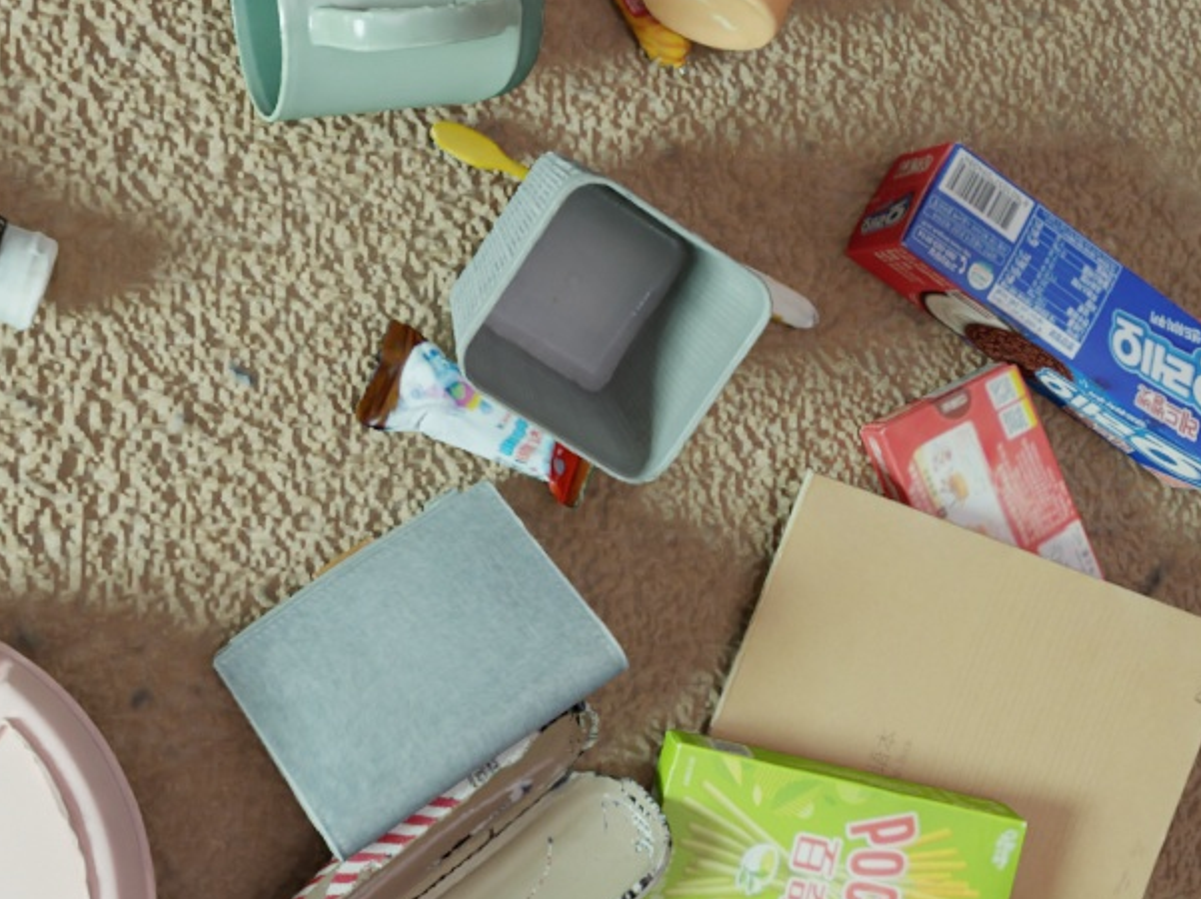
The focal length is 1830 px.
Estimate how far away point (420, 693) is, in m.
0.686
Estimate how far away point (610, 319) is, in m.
0.660
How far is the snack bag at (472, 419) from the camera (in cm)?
74.2
